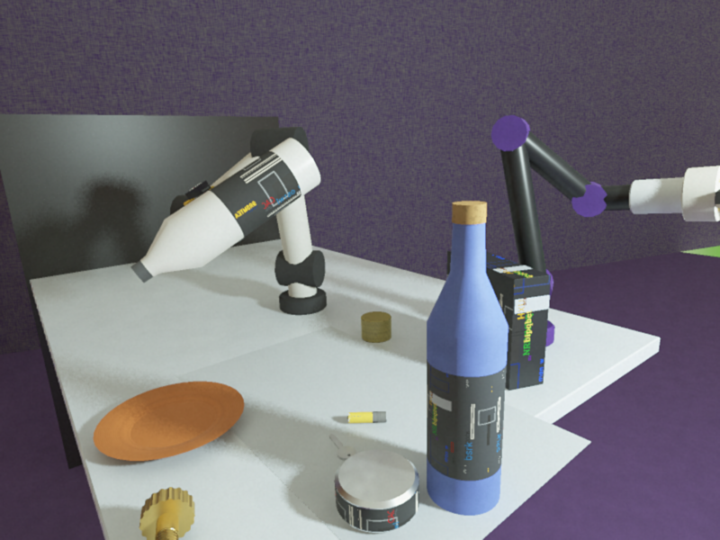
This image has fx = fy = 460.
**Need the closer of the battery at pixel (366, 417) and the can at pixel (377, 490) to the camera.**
the can

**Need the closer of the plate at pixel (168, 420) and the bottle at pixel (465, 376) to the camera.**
the bottle

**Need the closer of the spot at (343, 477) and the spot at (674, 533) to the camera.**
the spot at (343, 477)

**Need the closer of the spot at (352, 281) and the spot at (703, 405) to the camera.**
the spot at (352, 281)

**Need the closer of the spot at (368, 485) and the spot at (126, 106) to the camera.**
the spot at (368, 485)

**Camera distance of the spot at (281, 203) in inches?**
28.8 in

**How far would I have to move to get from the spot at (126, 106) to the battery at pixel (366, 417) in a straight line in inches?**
98.2 in

